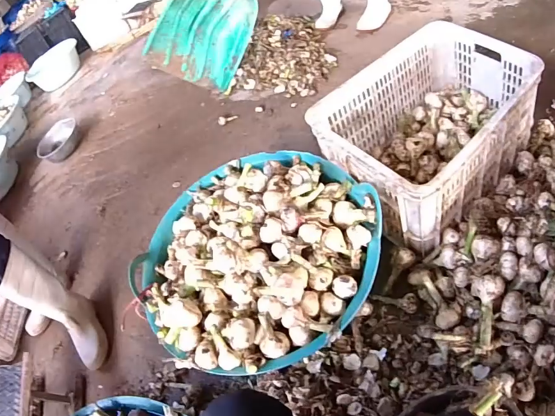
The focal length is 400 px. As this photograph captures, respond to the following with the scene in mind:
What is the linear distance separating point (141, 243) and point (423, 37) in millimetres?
1044

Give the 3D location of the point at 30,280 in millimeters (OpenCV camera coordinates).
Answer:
(-611, 180, 822)

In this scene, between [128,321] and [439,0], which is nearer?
[128,321]

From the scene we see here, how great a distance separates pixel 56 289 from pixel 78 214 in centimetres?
55.4

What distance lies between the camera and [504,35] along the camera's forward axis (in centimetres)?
130.2

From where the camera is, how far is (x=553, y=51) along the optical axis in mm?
1167

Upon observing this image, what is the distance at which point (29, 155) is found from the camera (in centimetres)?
188.1

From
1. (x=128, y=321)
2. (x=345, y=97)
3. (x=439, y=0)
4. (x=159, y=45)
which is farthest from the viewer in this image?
(x=439, y=0)

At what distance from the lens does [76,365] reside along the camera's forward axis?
985 millimetres

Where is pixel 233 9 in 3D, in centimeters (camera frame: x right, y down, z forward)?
(-15.8, -68.9, 123.8)

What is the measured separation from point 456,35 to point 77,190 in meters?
1.482

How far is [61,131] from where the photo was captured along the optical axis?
5.493ft

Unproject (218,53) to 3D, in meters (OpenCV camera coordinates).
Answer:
(-0.210, -0.538, 1.290)

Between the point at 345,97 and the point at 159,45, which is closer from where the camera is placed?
the point at 345,97

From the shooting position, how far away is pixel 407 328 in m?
0.799

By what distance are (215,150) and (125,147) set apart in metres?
0.446

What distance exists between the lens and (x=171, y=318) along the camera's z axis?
757 millimetres

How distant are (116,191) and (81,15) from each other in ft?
6.966

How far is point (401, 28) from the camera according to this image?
152.0 cm

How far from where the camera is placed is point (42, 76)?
2.286m

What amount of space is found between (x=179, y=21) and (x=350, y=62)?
26.48 inches

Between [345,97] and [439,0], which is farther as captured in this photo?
[439,0]

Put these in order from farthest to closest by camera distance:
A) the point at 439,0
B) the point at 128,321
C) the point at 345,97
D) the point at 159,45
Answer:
the point at 439,0, the point at 159,45, the point at 128,321, the point at 345,97
